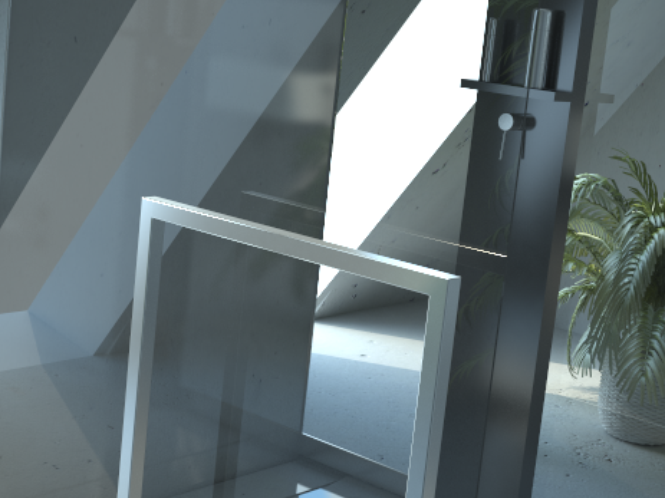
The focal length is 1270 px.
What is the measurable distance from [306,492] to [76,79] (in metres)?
0.89

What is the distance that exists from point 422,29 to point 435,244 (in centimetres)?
32

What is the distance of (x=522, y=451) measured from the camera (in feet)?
9.61

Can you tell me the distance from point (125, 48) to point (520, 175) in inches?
39.6

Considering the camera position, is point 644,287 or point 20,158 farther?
point 644,287

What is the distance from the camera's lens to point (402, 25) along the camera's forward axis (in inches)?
74.1

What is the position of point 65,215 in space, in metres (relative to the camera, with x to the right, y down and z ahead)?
(-0.51, -0.06, 2.45)

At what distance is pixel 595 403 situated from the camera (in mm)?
2861

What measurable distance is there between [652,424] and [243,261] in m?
1.12

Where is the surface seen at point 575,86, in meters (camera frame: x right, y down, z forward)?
(0.54, -0.36, 2.78)

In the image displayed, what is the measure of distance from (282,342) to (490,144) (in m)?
0.52

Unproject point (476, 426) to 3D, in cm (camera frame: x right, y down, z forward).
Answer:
(21, 26, 185)

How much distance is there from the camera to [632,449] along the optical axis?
9.21ft

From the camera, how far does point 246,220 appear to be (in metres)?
2.13

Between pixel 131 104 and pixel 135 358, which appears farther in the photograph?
pixel 131 104

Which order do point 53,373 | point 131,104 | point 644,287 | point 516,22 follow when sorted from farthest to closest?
point 644,287 > point 53,373 > point 131,104 > point 516,22

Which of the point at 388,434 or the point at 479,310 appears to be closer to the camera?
the point at 479,310

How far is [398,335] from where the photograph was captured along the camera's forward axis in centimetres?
193

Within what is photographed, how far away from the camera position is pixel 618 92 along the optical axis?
276 centimetres

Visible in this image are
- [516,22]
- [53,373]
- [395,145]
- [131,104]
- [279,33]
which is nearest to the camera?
[516,22]

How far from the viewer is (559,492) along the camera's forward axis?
2.94 m

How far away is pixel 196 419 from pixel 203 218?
419 millimetres

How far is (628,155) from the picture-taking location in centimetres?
276
